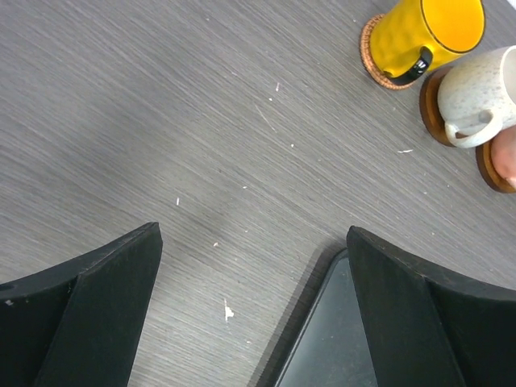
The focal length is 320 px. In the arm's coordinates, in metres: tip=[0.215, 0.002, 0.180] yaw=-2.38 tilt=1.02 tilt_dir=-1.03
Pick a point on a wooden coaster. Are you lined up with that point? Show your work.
Wooden coaster: pixel (493, 179)
Spot straight below the gripper: (196, 228)
Error right in the image ≈ 0.406 m
Error up in the image ≈ 0.070 m
Image right, in the arm's axes = (cos(yaw), sin(yaw)) = (cos(-2.38), sin(-2.38)) = (-0.724, -0.690)
Image up, in the arm's axes = (-sin(yaw), cos(yaw)) = (0.690, -0.724)
Move = error right × image right + error up × image up = 0.406 × (-0.724, -0.690) + 0.070 × (0.690, -0.724) = (-0.246, -0.331) m
Goal = tip + move = (0.215, 0.002) + (-0.246, -0.331) = (-0.031, -0.329) m
Length of the move = √((-0.246)² + (-0.331)²) = 0.412 m
Lined up (within 0.02 m)? 0.412 ≥ 0.02, so no
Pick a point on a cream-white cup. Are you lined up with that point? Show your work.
Cream-white cup: pixel (477, 90)
Spot straight below the gripper: (196, 228)
Error right in the image ≈ 0.291 m
Error up in the image ≈ 0.153 m
Image right, in the arm's axes = (cos(yaw), sin(yaw)) = (cos(-2.38), sin(-2.38)) = (-0.724, -0.690)
Image up, in the arm's axes = (-sin(yaw), cos(yaw)) = (0.690, -0.724)
Move = error right × image right + error up × image up = 0.291 × (-0.724, -0.690) + 0.153 × (0.690, -0.724) = (-0.105, -0.312) m
Goal = tip + move = (0.215, 0.002) + (-0.105, -0.312) = (0.110, -0.310) m
Length of the move = √((-0.105)² + (-0.312)²) = 0.329 m
Lined up (within 0.02 m)? 0.329 ≥ 0.02, so no
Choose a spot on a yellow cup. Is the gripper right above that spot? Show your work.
Yellow cup: pixel (423, 34)
Spot straight below the gripper: (196, 228)
Error right in the image ≈ 0.203 m
Error up in the image ≈ 0.194 m
Image right, in the arm's axes = (cos(yaw), sin(yaw)) = (cos(-2.38), sin(-2.38)) = (-0.724, -0.690)
Image up, in the arm's axes = (-sin(yaw), cos(yaw)) = (0.690, -0.724)
Move = error right × image right + error up × image up = 0.203 × (-0.724, -0.690) + 0.194 × (0.690, -0.724) = (-0.013, -0.281) m
Goal = tip + move = (0.215, 0.002) + (-0.013, -0.281) = (0.202, -0.279) m
Length of the move = √((-0.013)² + (-0.281)²) = 0.281 m
Lined up (within 0.02 m)? 0.281 ≥ 0.02, so no
